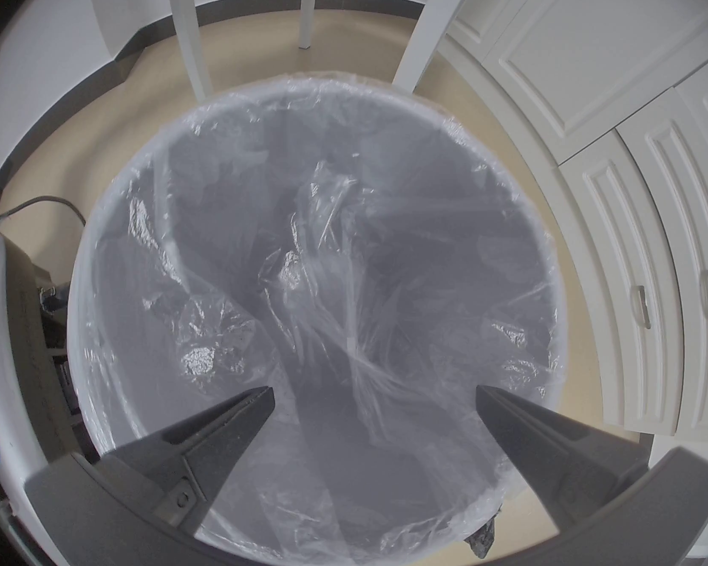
**From where this photo was taken, how far away is the surface at x=378, y=118?**
9.9 centimetres

**From where this photo was taken, how far away is the surface at x=554, y=324?**
8.6 centimetres

**From where this photo was taken, how far away is the surface at x=534, y=133?**
40.3 centimetres

**From where this photo was taken, how far away is the surface at x=570, y=305?**
39.9 centimetres

**From where this photo was taken, how far away is the surface at x=536, y=156?**
43.1 centimetres

**From where this photo was taken, how far away is the surface at x=528, y=342?**
10.1 centimetres

**Between the surface at x=378, y=118 and the surface at x=528, y=342, what's the distance?**
14.9 centimetres

